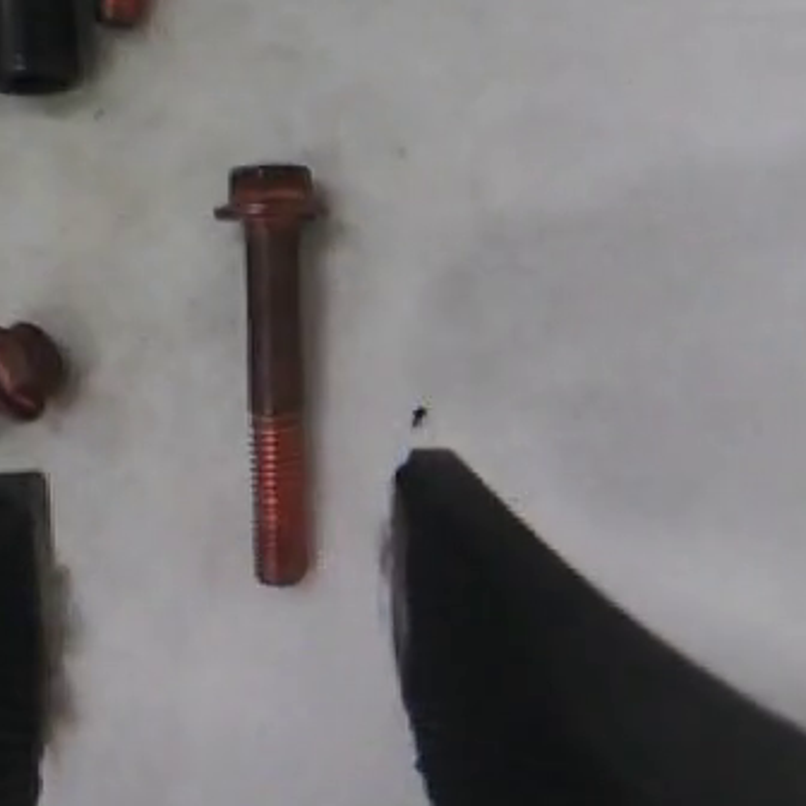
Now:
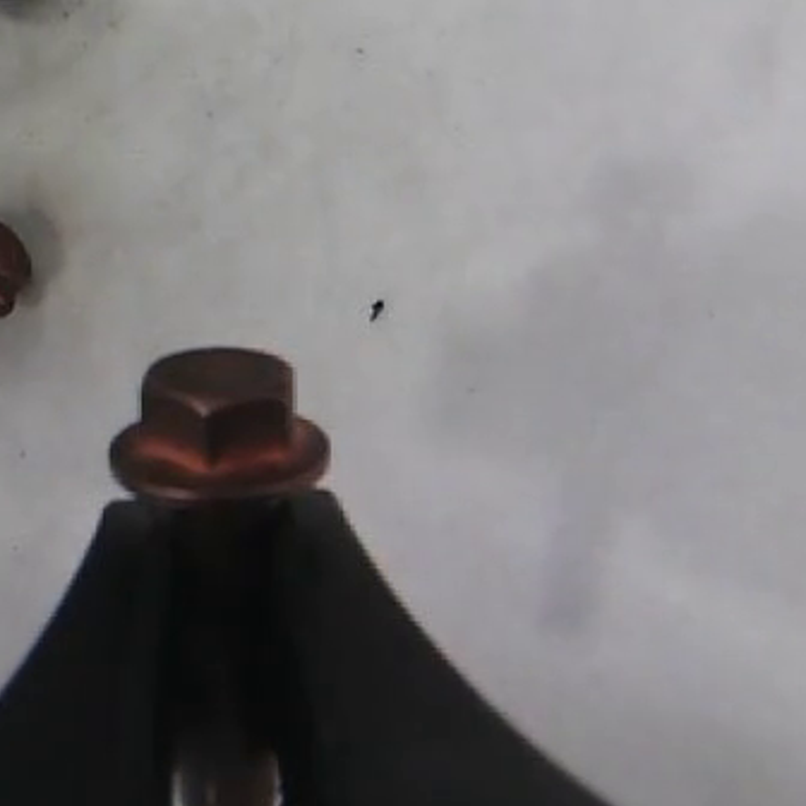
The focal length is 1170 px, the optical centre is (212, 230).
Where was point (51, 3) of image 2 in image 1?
[88, 102]
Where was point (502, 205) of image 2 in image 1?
[547, 311]
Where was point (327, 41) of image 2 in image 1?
[366, 145]
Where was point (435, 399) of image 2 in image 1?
hidden
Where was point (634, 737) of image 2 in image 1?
out of view
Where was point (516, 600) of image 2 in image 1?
hidden
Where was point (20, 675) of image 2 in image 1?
on the gripper
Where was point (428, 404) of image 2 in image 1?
hidden
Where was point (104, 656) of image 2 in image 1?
on the gripper
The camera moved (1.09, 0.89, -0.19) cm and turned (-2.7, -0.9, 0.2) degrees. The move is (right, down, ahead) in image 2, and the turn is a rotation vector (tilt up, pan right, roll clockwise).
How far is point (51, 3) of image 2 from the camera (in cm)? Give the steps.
Same point in image 1: (88, 102)
Lens distortion: small
Without the rotation = (88, 102) rotated by (2.7, 0.9, -0.2) degrees = (105, 47)
Shift in x = 105 − 51 = 54 px
Pixels from centre = 105 − 212 = -107 px
Depth = (focal length × move right − pixels from centre × move ahead) / shift = (1170 × 1.09 − (-107) × (-0.19)) / 54 = (1275.3 − 20.33) / 54 = 1254.97 / 54 = 23.2 cm
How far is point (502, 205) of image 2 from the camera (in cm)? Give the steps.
Same point in image 1: (547, 311)
Lens distortion: small
Without the rotation = (547, 311) rotated by (2.7, 0.9, -0.2) degrees = (566, 255)
Shift in x = 566 − 502 = 64 px
Pixels from centre = 566 − 212 = 354 px
Depth = (focal length × move right − pixels from centre × move ahead) / shift = (1170 × 1.09 − 354 × (-0.19)) / 64 = (1275.3 − (-67.26)) / 64 = 1342.56 / 64 = 21.0 cm
